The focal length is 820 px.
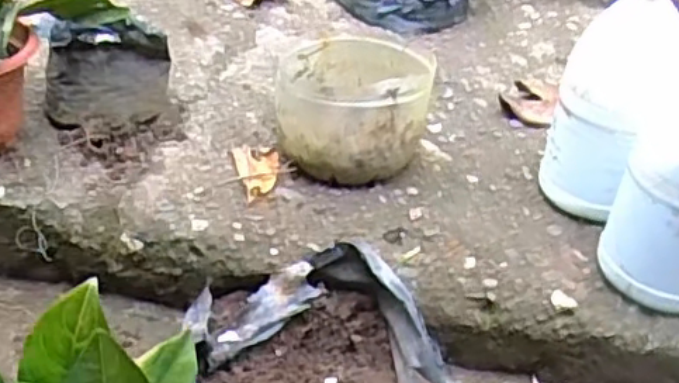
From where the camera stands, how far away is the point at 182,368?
53.2 centimetres

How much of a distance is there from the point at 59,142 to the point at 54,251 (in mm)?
158

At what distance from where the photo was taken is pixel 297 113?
1025mm

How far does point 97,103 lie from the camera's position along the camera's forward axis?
107.6 cm

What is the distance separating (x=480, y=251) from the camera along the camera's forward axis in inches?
39.95

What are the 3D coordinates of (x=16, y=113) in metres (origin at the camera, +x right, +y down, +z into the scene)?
(-0.405, -0.098, 1.032)

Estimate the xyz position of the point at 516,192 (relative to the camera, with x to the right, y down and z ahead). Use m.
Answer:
(0.244, 0.001, 1.128)

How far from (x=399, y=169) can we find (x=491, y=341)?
10.58 inches

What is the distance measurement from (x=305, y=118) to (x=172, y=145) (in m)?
0.207

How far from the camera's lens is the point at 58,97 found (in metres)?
1.077

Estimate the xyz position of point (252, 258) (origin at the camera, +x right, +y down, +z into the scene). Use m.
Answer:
(-0.103, 0.079, 0.970)

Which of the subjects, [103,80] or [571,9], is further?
[571,9]

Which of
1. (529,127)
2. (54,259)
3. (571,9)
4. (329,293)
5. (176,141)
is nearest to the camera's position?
(329,293)

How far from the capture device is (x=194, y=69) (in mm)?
1293

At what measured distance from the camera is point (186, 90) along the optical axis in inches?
49.05

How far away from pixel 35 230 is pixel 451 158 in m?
0.564

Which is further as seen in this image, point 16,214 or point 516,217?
point 516,217

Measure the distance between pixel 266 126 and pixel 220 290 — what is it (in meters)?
0.341

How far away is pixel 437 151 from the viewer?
3.862ft

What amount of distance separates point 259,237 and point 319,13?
62.1 cm

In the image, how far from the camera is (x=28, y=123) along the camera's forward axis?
1.102m

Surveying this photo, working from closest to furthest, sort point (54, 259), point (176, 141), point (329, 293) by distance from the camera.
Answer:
1. point (329, 293)
2. point (54, 259)
3. point (176, 141)
